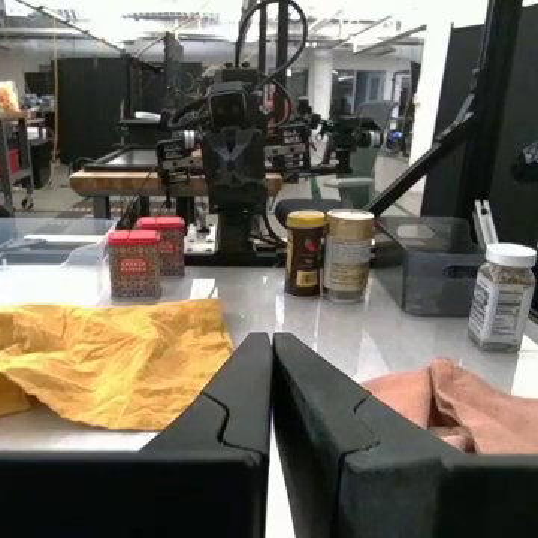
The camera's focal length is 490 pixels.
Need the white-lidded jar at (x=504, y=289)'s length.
11.3 centimetres

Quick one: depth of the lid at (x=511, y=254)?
46.9 centimetres

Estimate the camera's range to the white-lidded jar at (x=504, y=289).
48.0 centimetres

